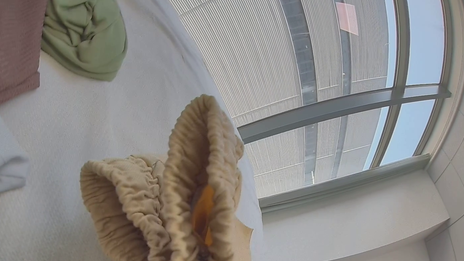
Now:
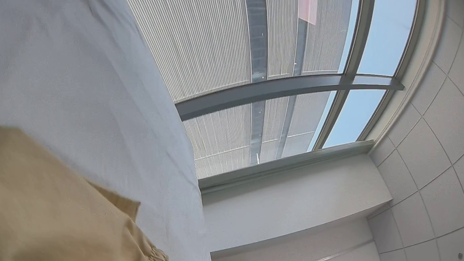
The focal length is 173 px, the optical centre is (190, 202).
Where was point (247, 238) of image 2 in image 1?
[302, 260]
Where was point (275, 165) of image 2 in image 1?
[332, 185]
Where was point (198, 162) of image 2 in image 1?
[255, 182]
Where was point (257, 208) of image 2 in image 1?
[313, 229]
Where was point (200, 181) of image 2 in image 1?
[256, 201]
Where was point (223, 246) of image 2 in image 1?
out of view
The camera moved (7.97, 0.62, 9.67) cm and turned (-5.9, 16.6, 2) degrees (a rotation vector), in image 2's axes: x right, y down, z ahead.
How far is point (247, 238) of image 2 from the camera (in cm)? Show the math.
In image 1: (302, 260)
Lens distortion: too large to triangulate
Estimated depth: about 192.3 cm
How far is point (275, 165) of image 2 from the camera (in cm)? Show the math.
In image 1: (332, 185)
Lens distortion: too large to triangulate
Estimated depth: about 189.3 cm
